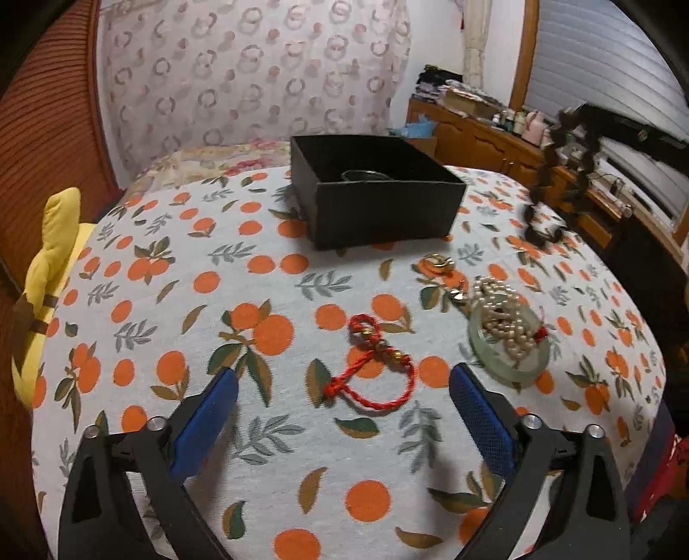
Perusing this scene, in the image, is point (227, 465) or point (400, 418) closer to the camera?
point (227, 465)

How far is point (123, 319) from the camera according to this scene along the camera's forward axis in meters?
0.140

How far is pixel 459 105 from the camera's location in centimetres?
135.9

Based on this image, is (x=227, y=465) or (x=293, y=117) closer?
(x=227, y=465)

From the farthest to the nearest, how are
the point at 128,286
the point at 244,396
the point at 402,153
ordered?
the point at 402,153, the point at 128,286, the point at 244,396

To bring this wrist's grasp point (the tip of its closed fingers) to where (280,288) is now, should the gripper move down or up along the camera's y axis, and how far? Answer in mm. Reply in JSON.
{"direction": "up", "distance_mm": 38}

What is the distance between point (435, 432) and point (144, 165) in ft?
7.551

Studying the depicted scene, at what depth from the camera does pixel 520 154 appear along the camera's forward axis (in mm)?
1080

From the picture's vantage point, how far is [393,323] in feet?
0.534

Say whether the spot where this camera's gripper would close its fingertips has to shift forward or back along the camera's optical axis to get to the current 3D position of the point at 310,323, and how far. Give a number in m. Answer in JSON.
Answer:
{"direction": "forward", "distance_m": 0.027}

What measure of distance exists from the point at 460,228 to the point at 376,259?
11.3cm

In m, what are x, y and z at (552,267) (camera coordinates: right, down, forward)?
(0.233, -0.029, 0.228)

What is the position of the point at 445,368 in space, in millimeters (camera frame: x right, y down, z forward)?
(60, 44, 144)

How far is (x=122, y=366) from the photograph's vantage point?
0.389ft

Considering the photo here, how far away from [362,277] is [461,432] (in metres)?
0.120

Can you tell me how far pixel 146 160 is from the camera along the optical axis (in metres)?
1.403

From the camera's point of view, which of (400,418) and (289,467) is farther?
(400,418)

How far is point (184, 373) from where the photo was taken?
0.125m

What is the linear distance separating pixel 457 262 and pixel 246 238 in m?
0.178

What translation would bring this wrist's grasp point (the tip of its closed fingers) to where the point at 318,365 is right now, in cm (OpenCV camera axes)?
(-1.3, 0.4, 0.9)

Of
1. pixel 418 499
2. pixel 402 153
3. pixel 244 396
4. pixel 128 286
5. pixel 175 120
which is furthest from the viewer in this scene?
pixel 175 120

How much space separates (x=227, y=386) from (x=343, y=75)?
2.179m

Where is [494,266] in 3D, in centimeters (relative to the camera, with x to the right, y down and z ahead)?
(13.6, -2.5, 21.3)

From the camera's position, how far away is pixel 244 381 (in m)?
0.128

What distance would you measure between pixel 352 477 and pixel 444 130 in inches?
81.10

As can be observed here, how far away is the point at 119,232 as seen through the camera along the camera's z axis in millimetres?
205

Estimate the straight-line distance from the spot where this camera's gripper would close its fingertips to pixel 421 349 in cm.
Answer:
5.1
